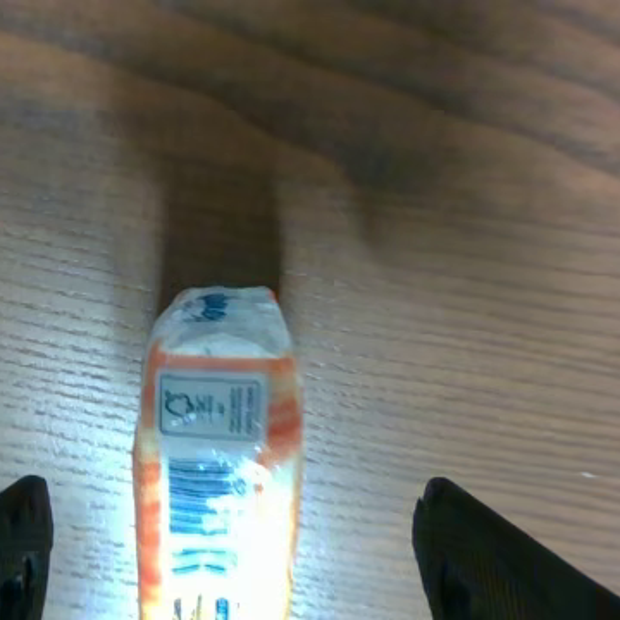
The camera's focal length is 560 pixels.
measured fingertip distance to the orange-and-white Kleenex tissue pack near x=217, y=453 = 1cm
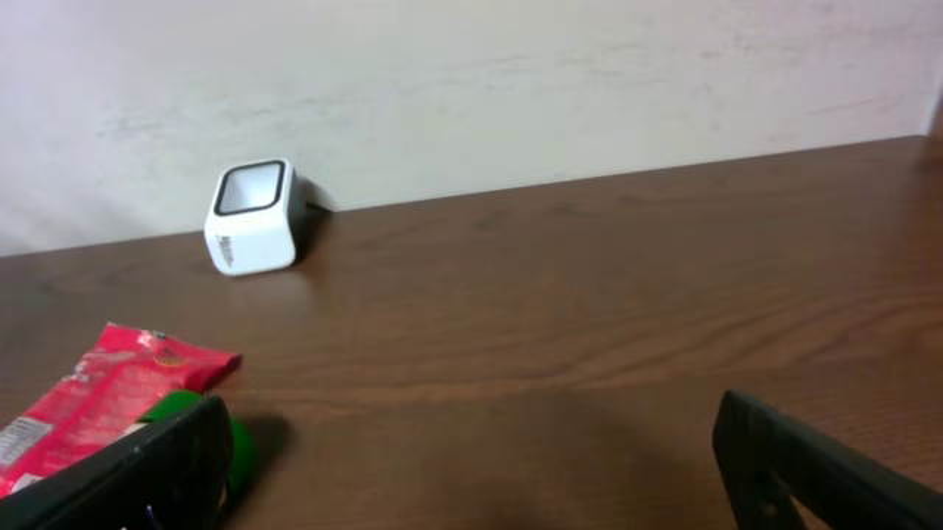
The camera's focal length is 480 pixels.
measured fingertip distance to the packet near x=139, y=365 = 34cm
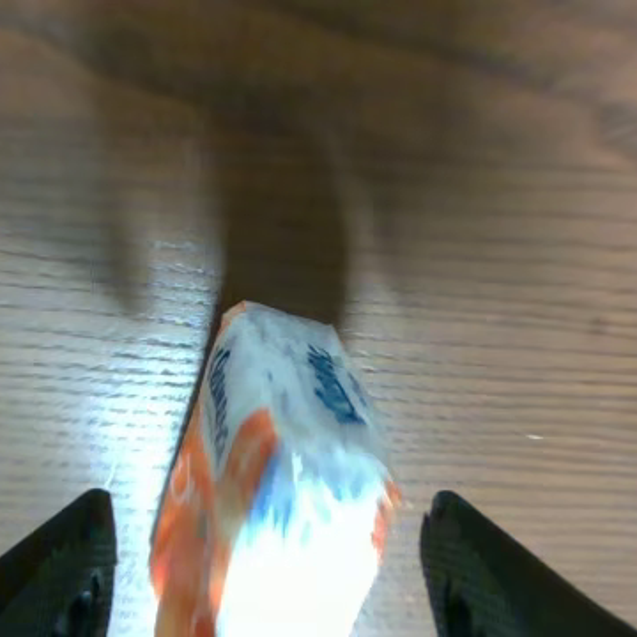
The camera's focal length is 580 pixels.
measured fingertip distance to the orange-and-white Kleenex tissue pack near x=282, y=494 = 2cm
